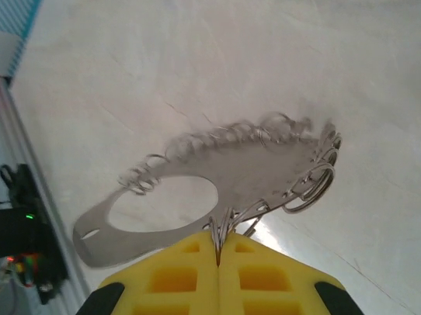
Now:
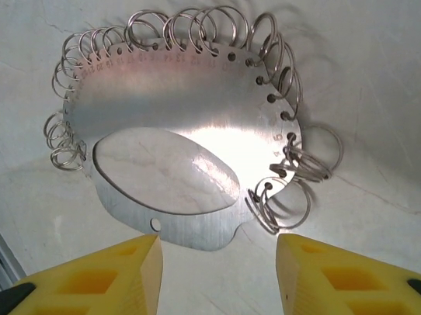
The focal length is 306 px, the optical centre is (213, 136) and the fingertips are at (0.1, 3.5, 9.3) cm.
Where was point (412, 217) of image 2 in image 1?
out of view
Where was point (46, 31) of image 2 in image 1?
[162, 107]
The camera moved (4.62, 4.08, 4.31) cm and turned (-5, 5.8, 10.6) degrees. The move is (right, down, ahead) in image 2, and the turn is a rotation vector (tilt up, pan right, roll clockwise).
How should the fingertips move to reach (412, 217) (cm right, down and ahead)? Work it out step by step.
Match in image 1: out of view, so can't triangulate
Depth ≈ 11.7 cm
Right of the camera = (x - centre x) * depth / focal length = (412 - 213) * 11.7 / 306 = 7.6 cm
Down from the camera = (y - centre y) * depth / focal length = (217 - 136) * 11.7 / 306 = 3.1 cm
From the fingertips = (right, down, depth) - fingertips = (7.6, 3.1, 11.7) - (0.1, 3.5, 9.3) = (7.5, -0.4, 2.4) cm
Between the fingers? no
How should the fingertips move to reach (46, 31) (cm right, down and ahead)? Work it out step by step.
Match in image 1: (162, 107)
Lens distortion: small
Without the rotation = (162, 107) rotated by (5, -5.8, -10.6) degrees = (122, 92)
Parallax in x = 122 - 46 = 76 px
Pixels from centre = 122 - 213 = -91 px
Depth = (focal length * move right - pixels from centre * move ahead) / parallax = (306 * 4.62 - (-91) * 4.31) / 76 = (1413.72 - (-392.21)) / 76 = 1805.93 / 76 = 23.8 cm
Right of the camera ≈ -13.2 cm
Down from the camera ≈ -8.2 cm
From the fingertips = (right, down, depth) - fingertips = (-13.2, -8.2, 23.8) - (0.1, 3.5, 9.3) = (-13.3, -11.7, 14.5) cm
Between the fingers? no
